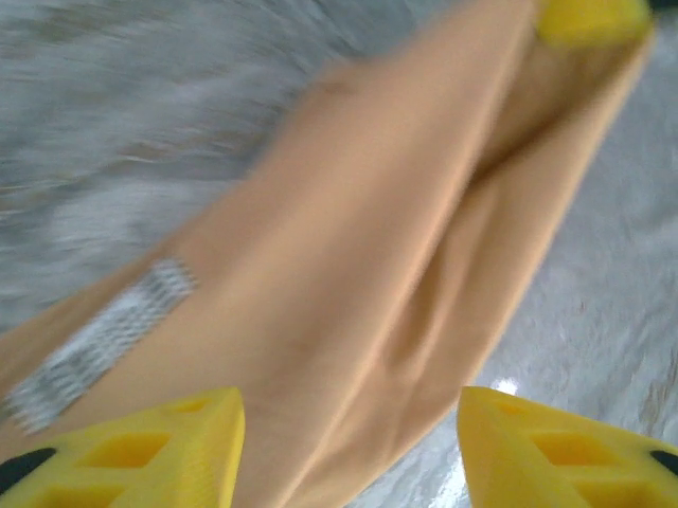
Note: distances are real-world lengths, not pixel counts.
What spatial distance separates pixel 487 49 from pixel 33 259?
222mm

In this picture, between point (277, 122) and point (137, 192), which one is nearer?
point (137, 192)

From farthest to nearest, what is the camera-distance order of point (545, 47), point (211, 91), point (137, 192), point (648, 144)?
point (648, 144), point (211, 91), point (137, 192), point (545, 47)

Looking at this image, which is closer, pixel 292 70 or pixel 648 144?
pixel 292 70

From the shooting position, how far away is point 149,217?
217 mm

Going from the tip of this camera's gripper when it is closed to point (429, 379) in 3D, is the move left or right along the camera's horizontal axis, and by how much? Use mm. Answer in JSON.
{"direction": "right", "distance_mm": 39}

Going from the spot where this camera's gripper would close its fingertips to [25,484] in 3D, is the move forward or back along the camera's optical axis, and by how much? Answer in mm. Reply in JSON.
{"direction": "back", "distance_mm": 37}

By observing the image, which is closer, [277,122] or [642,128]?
[277,122]

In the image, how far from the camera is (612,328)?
0.248 meters

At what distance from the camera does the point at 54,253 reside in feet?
0.670

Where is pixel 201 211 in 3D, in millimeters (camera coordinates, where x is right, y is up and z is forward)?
(-77, 23, 223)

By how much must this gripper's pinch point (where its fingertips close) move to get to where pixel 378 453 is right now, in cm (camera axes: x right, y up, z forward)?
(1.5, -5.7, 9.8)

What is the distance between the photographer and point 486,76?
14.2cm

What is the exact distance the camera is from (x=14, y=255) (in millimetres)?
201

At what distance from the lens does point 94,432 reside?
0.070 m

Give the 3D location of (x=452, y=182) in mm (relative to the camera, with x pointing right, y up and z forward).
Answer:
(39, 26, 149)

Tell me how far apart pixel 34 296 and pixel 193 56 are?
6.27 inches

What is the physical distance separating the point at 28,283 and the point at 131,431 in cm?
17.3

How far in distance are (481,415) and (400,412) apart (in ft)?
0.409

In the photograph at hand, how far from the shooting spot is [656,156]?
29.3cm

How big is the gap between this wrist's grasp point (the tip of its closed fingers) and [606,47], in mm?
135

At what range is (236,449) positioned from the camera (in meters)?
0.090

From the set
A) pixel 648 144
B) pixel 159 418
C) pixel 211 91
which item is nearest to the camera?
pixel 159 418

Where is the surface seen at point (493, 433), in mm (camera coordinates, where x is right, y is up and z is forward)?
(26, -32, 73)

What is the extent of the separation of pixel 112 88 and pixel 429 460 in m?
0.265

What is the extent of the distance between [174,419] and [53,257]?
0.571ft

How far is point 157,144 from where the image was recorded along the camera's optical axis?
22.9 cm
